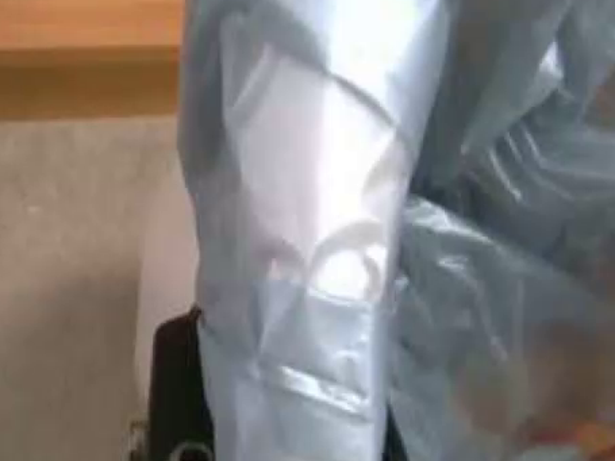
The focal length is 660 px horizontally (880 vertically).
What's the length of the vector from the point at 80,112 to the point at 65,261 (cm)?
9.2 cm

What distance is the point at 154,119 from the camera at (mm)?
498 mm

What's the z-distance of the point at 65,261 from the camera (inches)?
17.0 in

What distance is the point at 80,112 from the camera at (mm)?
474 mm

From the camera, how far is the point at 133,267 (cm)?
44.5 cm

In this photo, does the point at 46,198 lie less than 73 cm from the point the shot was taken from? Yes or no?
yes

